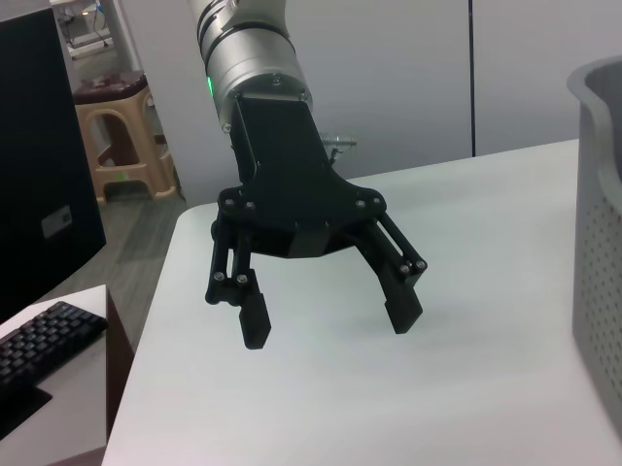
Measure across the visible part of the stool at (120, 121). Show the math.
Real span ≈ 43.8 cm
Opposite edges: (110, 75), (134, 180)
Apparent span = √((134 − 110)² + (180 − 75)²) = 108 px
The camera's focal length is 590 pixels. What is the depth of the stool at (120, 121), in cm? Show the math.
Distance from the camera = focal length × real span ÷ apparent span = 590 × 43.8 ÷ 108 = 239.3 cm
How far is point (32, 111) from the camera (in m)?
0.742
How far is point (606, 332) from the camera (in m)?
0.359
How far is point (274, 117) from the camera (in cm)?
34.6
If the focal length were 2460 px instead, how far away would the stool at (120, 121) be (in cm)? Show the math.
Distance from the camera = focal length × real span ÷ apparent span = 2460 × 43.8 ÷ 108 = 997.7 cm
